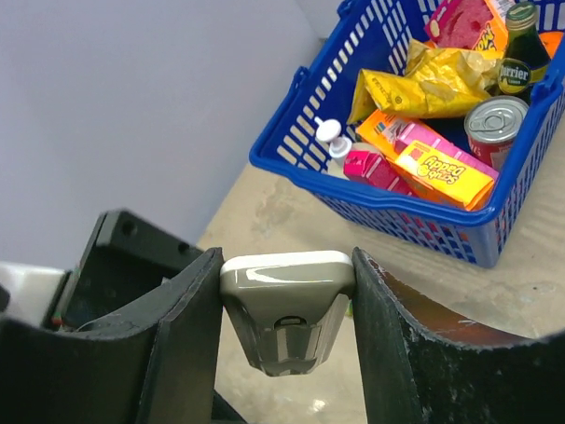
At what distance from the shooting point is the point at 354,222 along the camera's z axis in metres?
0.56

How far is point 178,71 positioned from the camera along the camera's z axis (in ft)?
2.20

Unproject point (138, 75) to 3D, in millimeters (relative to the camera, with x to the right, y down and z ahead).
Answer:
(-244, -232, 625)

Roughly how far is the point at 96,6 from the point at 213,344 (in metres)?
0.62

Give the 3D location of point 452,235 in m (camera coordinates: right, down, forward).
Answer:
(0.171, 0.023, 0.361)

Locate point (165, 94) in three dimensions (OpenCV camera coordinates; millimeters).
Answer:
(-211, -212, 666)

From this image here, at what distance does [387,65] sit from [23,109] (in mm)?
543

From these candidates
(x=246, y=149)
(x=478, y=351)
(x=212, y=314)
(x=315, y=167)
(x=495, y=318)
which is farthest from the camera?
(x=246, y=149)

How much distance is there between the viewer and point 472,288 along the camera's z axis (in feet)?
1.43

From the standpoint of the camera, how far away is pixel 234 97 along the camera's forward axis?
766 millimetres

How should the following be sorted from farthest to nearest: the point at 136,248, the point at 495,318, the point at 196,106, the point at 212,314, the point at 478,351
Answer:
1. the point at 196,106
2. the point at 495,318
3. the point at 136,248
4. the point at 212,314
5. the point at 478,351

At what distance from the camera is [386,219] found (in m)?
0.44

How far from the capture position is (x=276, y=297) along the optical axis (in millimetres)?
125

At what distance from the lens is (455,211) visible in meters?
0.28

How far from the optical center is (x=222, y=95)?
0.74 m

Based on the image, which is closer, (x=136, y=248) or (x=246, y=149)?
(x=136, y=248)

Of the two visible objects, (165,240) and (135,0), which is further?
(135,0)

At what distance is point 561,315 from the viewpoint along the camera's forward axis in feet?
1.23

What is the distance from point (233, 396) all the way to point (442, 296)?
332 mm

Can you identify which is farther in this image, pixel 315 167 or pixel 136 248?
pixel 315 167

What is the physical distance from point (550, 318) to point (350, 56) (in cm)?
40.5

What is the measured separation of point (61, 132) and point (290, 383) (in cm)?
50.8

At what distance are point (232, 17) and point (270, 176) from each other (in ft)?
1.05
